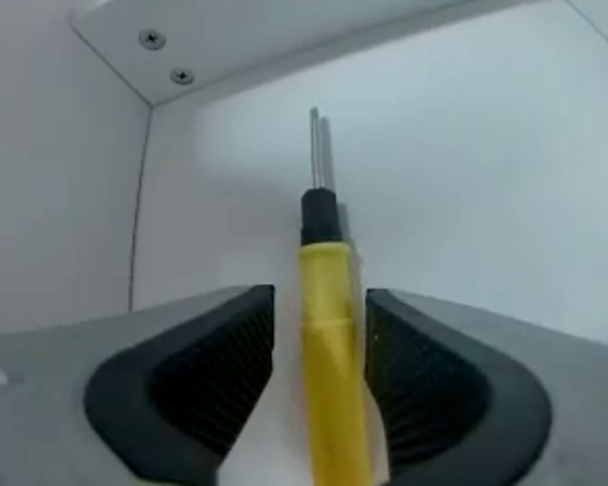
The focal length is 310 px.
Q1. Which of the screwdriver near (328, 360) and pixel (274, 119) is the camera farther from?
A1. Pixel (274, 119).

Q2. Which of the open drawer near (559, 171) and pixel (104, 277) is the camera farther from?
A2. Pixel (104, 277).

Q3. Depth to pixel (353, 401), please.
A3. 12.6 cm.

